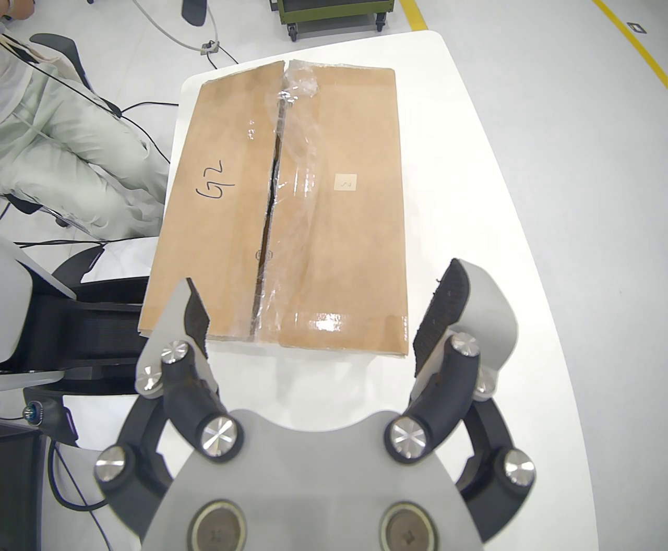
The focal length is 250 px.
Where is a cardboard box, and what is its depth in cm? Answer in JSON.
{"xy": [311, 270], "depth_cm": 21.0}
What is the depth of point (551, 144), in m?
1.06
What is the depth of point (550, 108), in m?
1.11
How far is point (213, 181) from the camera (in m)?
0.26
